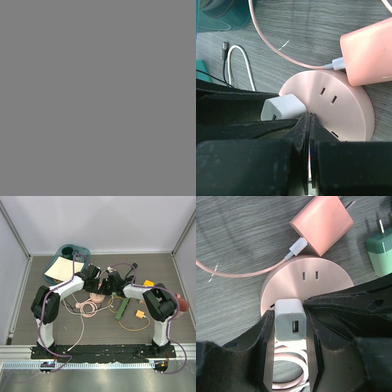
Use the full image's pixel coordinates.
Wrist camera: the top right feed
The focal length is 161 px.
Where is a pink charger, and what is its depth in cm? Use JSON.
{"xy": [374, 51], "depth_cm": 10.9}
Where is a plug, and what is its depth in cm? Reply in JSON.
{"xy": [282, 108], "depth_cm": 13.3}
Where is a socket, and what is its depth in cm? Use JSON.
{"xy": [346, 106], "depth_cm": 12.9}
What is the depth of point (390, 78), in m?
0.112
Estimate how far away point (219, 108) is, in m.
0.111
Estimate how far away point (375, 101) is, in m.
0.144
